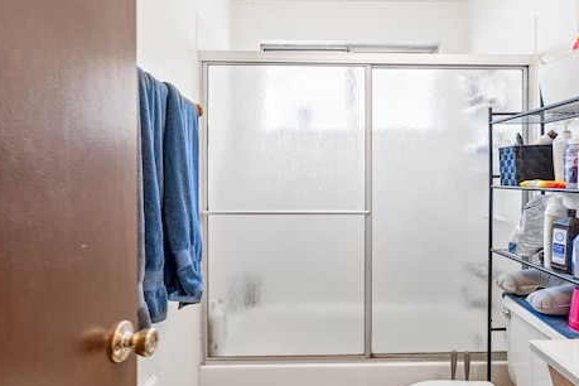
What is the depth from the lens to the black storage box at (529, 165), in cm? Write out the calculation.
Edge pixels: (499, 166), (553, 166)
Physical size parallel to the image plane ~ 19.9 cm
Size in the image = 553 - 499 = 54 px
Focal length ~ 390 px
Depth = focal length * physical size / size in the image = 390 * 19.9 / 54 = 143.7 cm
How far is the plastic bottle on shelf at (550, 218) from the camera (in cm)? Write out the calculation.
Edge pixels: (562, 197), (543, 263)
Physical size parallel to the image plane ~ 22.0 cm
Size in the image = sqrt((562 - 543)**2 + (263 - 197)**2) = 69 px
Depth = focal length * physical size / size in the image = 390 * 22.0 / 69 = 124.3 cm
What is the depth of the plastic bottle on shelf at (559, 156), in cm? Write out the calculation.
Edge pixels: (564, 123), (556, 180)
Physical size parallel to the image plane ~ 19.0 cm
Size in the image = sqrt((564 - 556)**2 + (180 - 123)**2) = 58 px
Depth = focal length * physical size / size in the image = 390 * 19.0 / 58 = 127.8 cm
